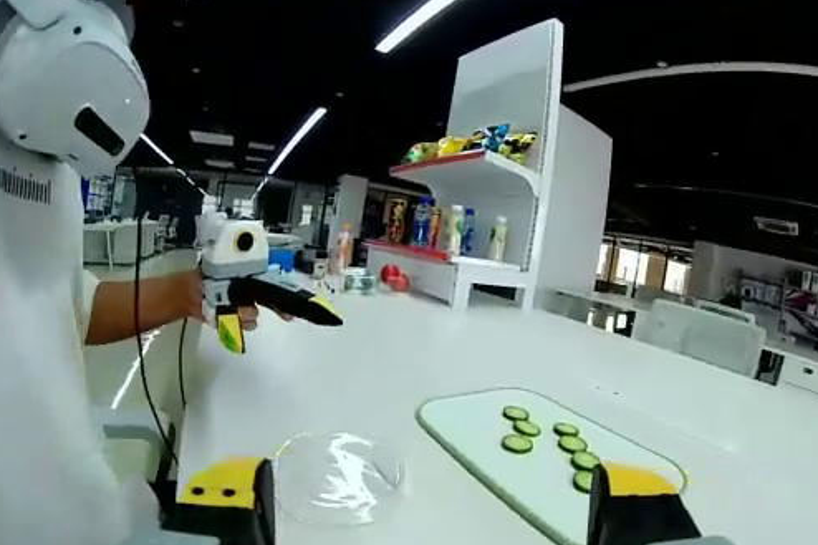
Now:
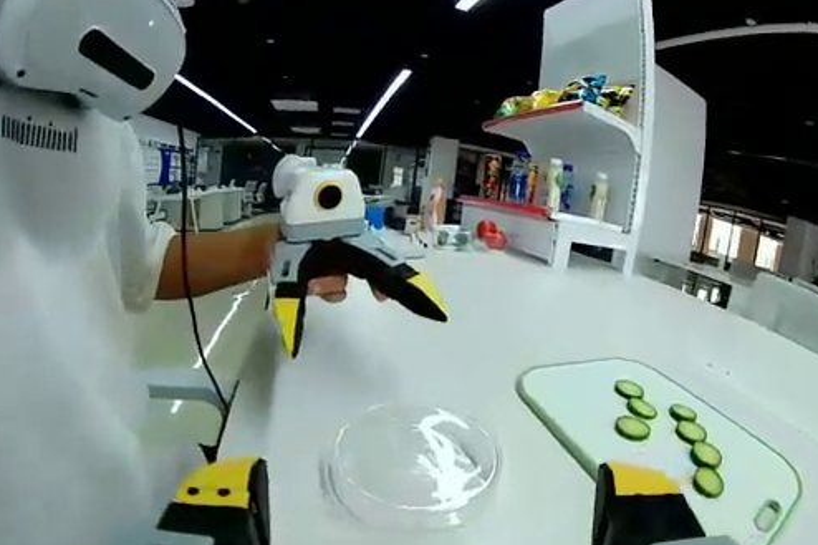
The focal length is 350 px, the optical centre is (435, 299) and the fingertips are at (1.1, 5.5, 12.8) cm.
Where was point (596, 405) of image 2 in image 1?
[485, 427]
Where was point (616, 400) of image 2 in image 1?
[503, 422]
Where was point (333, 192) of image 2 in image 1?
[248, 238]
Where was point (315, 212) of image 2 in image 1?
[234, 254]
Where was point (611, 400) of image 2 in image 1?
[499, 422]
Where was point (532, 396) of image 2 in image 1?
[429, 422]
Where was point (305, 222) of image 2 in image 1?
[227, 262]
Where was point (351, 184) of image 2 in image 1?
[262, 233]
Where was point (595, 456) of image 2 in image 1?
[486, 468]
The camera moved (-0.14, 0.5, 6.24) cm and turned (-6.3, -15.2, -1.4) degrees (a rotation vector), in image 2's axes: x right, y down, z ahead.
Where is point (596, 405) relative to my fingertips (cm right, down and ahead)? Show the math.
Same point in image 1: (485, 427)
Lens distortion: too large to triangulate
Depth: about 28.9 cm
Right of the camera: about 14.9 cm
Down from the camera: about 9.8 cm
Offset = (right, down, depth) - fingertips = (14.9, 9.8, 28.9) - (1.1, 5.5, 12.8) = (13.8, 4.3, 16.1) cm
Between the fingers? no
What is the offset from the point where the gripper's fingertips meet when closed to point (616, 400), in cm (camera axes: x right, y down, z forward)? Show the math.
Same point in image 1: (503, 422)
Lens distortion: too large to triangulate
Depth: about 29.8 cm
Right of the camera: about 17.6 cm
Down from the camera: about 9.8 cm
Offset = (right, down, depth) - fingertips = (17.6, 9.8, 29.8) - (1.1, 5.5, 12.8) = (16.5, 4.3, 17.0) cm
Between the fingers? no
